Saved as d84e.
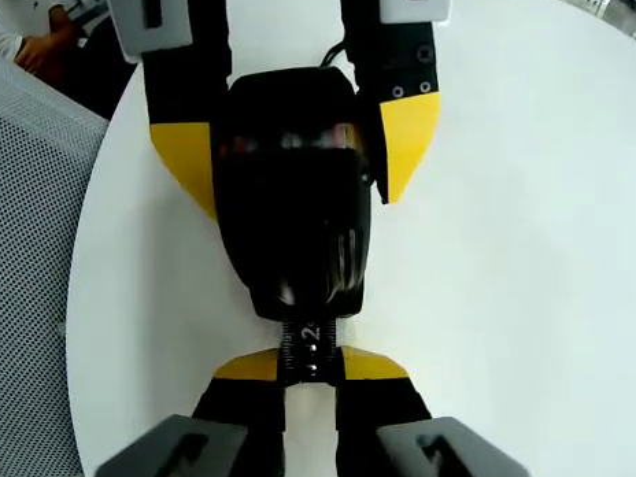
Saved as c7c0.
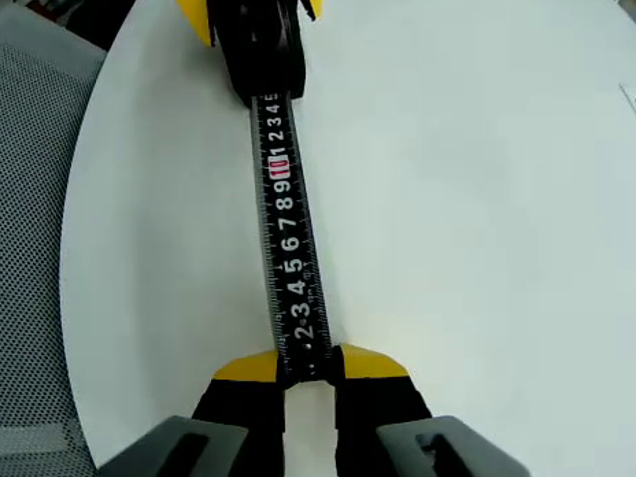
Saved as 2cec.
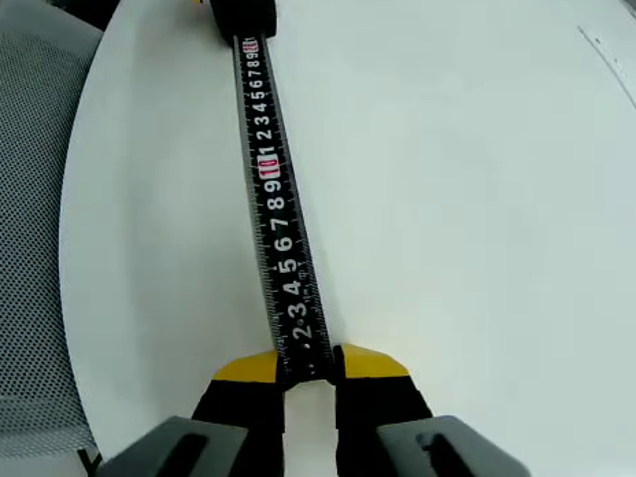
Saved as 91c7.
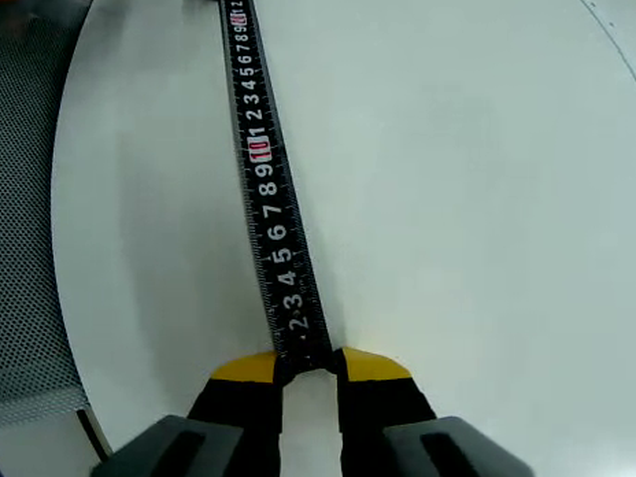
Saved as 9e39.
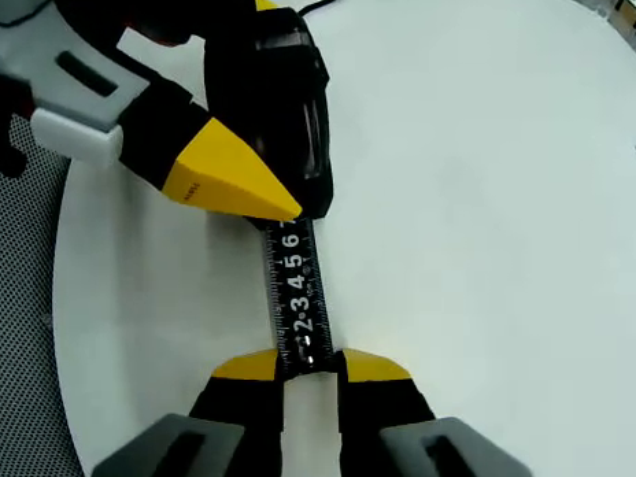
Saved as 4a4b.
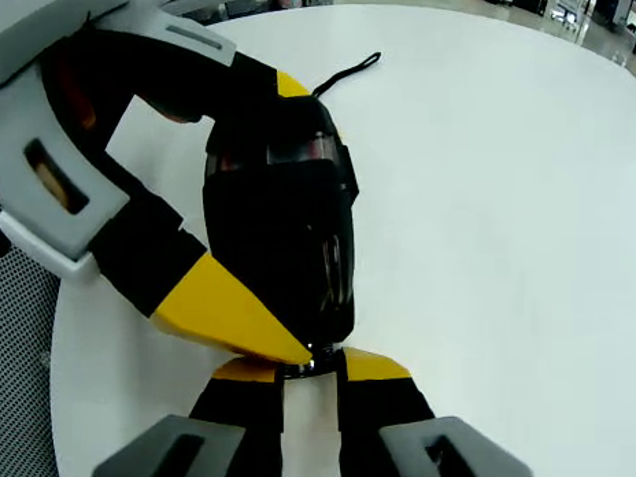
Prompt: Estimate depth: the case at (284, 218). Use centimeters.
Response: Close to 7.7 cm.

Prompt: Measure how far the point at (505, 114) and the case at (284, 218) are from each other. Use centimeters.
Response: My estimate is 24.0 cm.

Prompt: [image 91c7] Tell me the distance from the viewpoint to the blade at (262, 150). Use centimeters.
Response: The depth is 12.8 cm.

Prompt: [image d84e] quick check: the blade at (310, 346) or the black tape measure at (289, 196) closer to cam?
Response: Should be the black tape measure.

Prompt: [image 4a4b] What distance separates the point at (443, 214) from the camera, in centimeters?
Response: Around 15.9 cm.

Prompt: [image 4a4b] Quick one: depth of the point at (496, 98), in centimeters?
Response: Maybe 21.4 cm.

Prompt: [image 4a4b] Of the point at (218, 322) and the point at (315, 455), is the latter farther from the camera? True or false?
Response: true

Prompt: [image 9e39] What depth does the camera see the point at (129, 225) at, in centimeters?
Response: 15.0 cm from the camera.

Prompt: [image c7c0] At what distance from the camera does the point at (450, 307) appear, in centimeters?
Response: The depth is 13.0 cm.

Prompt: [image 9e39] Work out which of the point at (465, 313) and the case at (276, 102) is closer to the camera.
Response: Looks like the case at (276, 102).

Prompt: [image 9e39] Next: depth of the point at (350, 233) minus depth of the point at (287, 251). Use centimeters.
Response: The point at (350, 233) sits 2.0 cm further back.

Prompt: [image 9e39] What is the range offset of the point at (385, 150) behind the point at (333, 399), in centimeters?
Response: Something like 3.9 cm.

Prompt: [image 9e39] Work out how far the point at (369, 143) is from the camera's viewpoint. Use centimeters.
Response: Estimated at 16.2 cm.

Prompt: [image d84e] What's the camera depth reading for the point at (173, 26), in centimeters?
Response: Roughly 5.4 cm from the viewpoint.

